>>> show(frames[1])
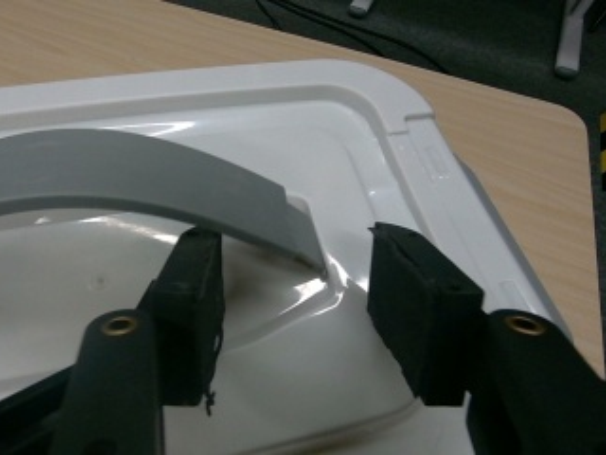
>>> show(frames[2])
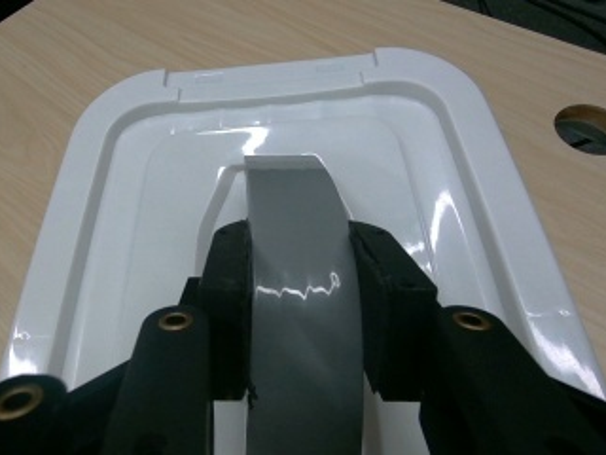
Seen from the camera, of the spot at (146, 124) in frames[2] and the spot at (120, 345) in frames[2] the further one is the spot at (146, 124) in frames[2].
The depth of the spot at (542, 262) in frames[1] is 29.2 cm.
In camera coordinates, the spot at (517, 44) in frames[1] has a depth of 158.5 cm.
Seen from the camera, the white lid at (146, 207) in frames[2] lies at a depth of 30.4 cm.
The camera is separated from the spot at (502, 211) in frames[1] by 31.2 cm.
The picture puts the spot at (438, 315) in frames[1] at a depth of 7.2 cm.
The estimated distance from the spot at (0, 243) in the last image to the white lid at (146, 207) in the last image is 11.3 cm.
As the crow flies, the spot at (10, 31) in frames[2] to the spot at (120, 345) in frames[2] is 38.8 cm.
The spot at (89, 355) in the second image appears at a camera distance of 24.8 cm.
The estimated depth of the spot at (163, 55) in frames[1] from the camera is 36.7 cm.
